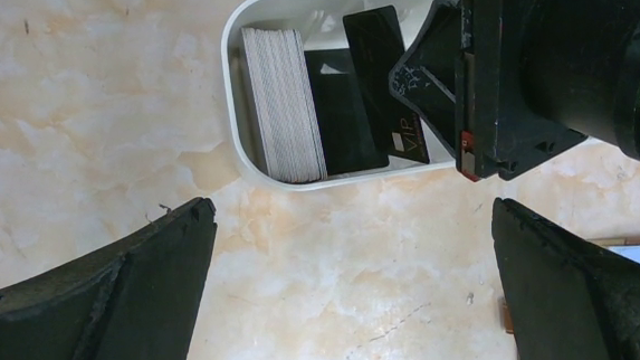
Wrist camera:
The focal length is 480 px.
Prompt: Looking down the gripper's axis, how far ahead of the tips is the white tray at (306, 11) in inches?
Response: 6.1 in.

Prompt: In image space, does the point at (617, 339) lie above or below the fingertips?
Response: Below.

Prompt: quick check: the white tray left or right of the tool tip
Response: Left.

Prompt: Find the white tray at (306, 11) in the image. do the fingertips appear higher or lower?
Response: Lower.

